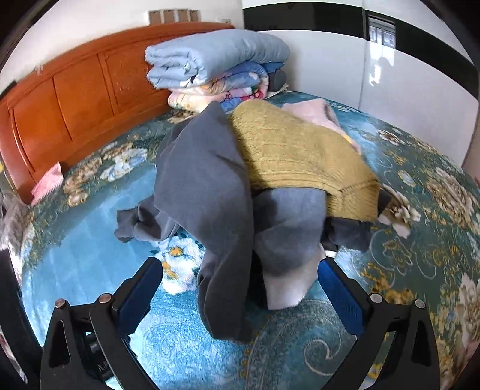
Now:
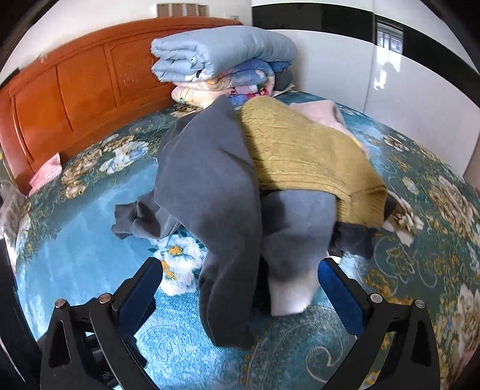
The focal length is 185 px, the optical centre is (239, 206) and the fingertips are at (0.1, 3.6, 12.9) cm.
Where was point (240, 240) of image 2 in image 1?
[233, 239]
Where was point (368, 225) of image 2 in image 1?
[361, 219]
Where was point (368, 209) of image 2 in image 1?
[361, 203]
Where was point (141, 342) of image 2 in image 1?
[145, 339]
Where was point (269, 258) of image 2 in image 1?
[262, 254]
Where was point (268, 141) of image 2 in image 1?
[259, 143]
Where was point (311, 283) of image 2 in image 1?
[306, 277]
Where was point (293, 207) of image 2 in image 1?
[285, 205]
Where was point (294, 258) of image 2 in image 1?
[287, 254]
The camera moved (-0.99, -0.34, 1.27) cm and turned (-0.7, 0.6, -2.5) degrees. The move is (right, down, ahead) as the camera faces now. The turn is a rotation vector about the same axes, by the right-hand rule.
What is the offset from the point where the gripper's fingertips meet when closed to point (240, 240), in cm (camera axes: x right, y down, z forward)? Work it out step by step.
Match in image 1: (233, 239)
Lens distortion: small
With the camera's turn undone = (233, 239) rotated by (0.7, -0.6, 2.5) degrees = (230, 236)
Shift in x = 230 − 240 = -10 px
Pixels from centre = 230 − 239 = -9 px
Depth = (focal length × move right − pixels from centre × move ahead) ÷ shift = (185 × (-0.99) − (-9) × 1.27) ÷ (-10) = (-183.15 − (-11.43)) ÷ (-10) = -171.72 ÷ (-10) = 17.2 cm
Right of the camera = (x − centre x) × depth ÷ focal length = (240 − 239) × 17.2 ÷ 185 = 0.1 cm
Down from the camera = (y − centre y) × depth ÷ focal length = (240 − 206) × 17.2 ÷ 185 = 3.2 cm
Offset = (right, down, depth) − fingertips = (0.1, 3.2, 17.2) − (0.1, 3.6, 12.9) = (0.0, -0.4, 4.3) cm
Would closing now pinch that exact spot? no
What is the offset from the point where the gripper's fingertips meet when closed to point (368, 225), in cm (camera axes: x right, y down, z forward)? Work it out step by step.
Match in image 1: (361, 219)
Lens distortion: too large to triangulate
Depth ≈ 23.8 cm
Right of the camera ≈ 20.2 cm
Down from the camera ≈ 3.0 cm
Offset = (right, down, depth) − fingertips = (20.2, 3.0, 23.8) − (0.1, 3.6, 12.9) = (20.1, -0.6, 10.9) cm
Would closing now pinch that exact spot? no
